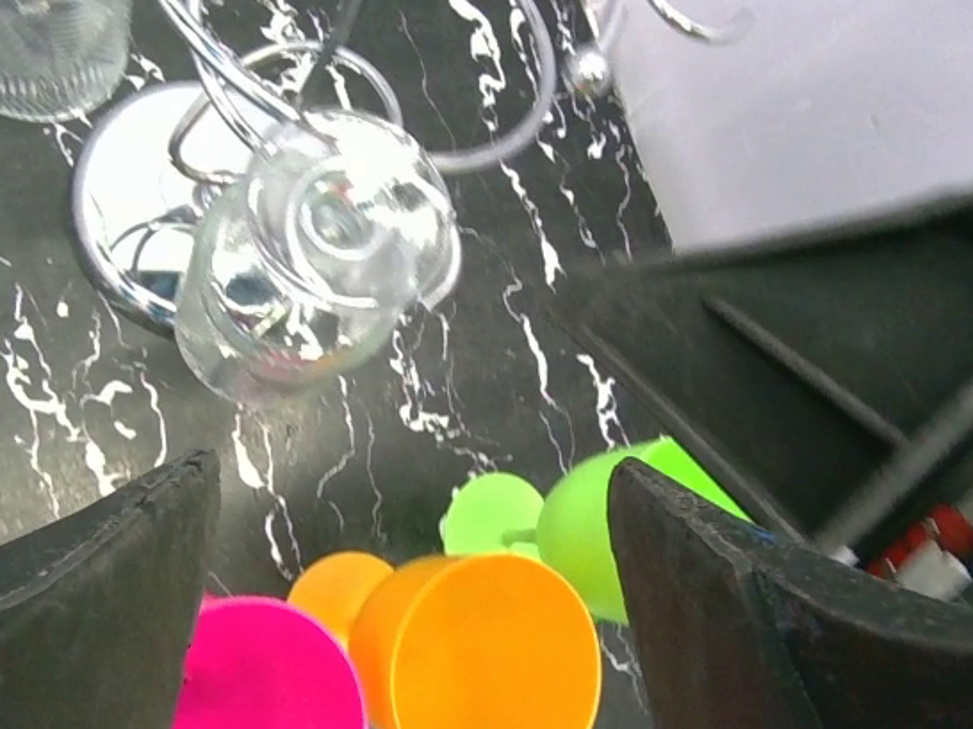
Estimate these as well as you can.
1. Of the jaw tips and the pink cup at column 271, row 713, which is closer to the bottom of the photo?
The pink cup at column 271, row 713
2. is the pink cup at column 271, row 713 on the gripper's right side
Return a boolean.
False
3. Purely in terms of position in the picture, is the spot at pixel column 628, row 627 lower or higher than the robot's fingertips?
Lower
